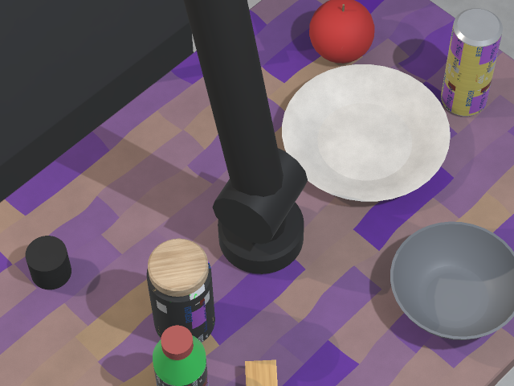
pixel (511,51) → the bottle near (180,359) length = 4.9 ft
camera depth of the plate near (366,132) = 5.0 ft
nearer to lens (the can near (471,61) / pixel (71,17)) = the can near (471,61)
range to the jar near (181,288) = 4.2 ft
